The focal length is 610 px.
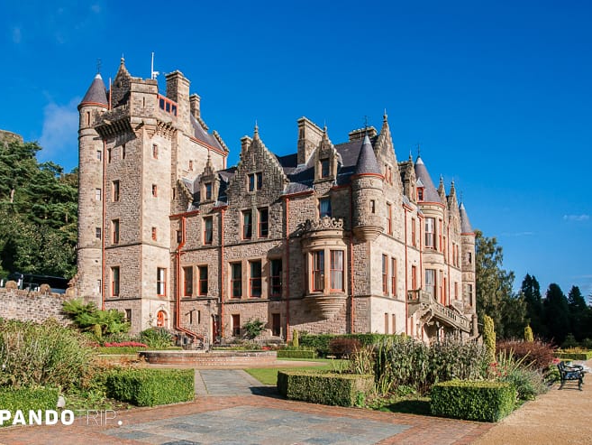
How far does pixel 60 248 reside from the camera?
52.5m

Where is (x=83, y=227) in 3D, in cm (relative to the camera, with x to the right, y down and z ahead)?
(-1475, 31, 4245)

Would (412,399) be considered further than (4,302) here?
No

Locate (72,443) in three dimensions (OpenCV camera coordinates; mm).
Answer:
(-3767, 3723, 10316)

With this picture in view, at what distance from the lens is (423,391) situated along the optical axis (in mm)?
15857

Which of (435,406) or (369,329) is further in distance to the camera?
(369,329)

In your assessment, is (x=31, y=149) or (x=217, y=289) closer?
(x=217, y=289)

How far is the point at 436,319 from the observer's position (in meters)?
40.3

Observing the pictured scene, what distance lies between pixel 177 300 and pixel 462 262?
24095mm

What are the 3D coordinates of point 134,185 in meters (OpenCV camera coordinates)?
(-10.77, -2.47, 40.76)

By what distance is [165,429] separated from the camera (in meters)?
11.5

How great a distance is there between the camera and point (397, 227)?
124 ft

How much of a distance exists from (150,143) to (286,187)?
33.9ft

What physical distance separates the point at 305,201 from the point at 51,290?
62.0ft

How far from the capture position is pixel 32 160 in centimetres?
6586

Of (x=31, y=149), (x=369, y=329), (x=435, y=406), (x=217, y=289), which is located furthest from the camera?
(x=31, y=149)

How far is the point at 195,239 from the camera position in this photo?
41420mm

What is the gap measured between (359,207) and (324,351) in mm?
8140

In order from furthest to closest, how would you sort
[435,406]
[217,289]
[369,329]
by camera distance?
[217,289]
[369,329]
[435,406]

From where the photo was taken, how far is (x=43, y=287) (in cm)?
3822

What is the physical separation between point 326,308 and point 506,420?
21.8m

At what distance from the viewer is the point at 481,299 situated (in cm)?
5863

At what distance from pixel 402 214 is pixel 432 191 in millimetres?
6588
